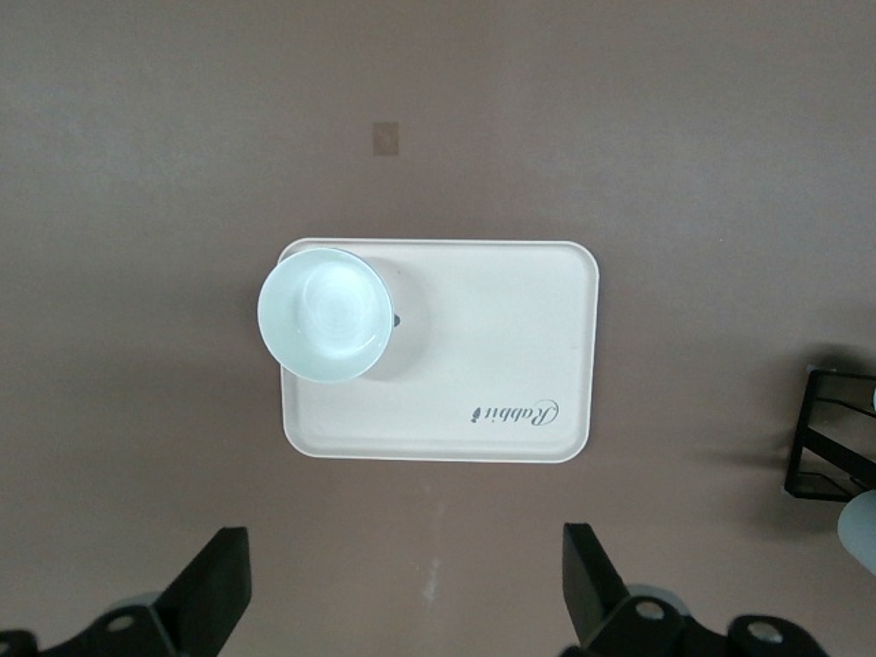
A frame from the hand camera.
The separation between the fingertips and the tray located at (507, 342) measures 368 millimeters.
